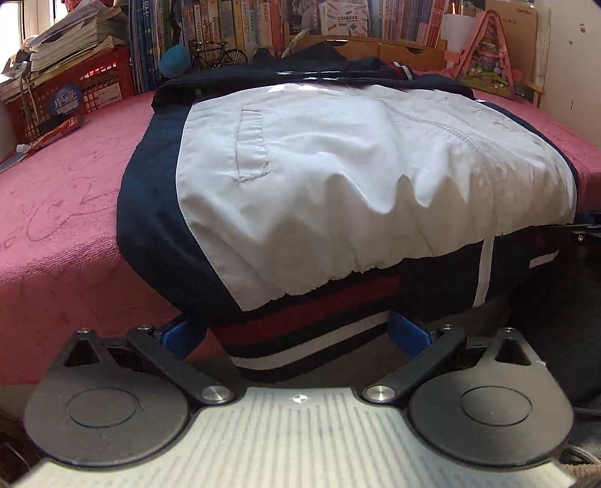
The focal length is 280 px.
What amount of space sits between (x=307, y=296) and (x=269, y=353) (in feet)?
0.113

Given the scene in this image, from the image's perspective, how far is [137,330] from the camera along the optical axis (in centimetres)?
8.5

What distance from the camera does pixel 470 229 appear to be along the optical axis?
0.134 meters

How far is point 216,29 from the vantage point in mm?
495

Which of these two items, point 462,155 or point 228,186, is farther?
point 462,155

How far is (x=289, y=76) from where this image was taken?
0.310 m

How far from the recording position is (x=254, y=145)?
149 mm

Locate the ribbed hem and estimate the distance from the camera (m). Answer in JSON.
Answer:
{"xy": [300, 330], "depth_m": 0.128}

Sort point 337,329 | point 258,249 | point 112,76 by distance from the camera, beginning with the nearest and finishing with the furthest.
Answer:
point 258,249
point 337,329
point 112,76

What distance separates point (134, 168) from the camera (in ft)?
0.501

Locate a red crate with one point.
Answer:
[71, 94]

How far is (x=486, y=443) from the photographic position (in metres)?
0.035

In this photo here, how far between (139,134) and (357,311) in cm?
27.5

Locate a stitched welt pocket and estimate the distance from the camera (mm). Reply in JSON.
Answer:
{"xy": [249, 144], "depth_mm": 150}

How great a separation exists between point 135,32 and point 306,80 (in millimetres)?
455

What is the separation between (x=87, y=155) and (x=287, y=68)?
33.0 cm

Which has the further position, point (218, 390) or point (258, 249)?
point (258, 249)

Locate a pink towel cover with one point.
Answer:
[56, 207]

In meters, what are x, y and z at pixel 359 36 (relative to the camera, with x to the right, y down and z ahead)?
(0.152, -0.527, 0.561)

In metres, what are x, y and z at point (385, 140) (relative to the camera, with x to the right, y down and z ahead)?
(0.049, -0.059, 0.147)

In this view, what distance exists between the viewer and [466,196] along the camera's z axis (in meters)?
0.129
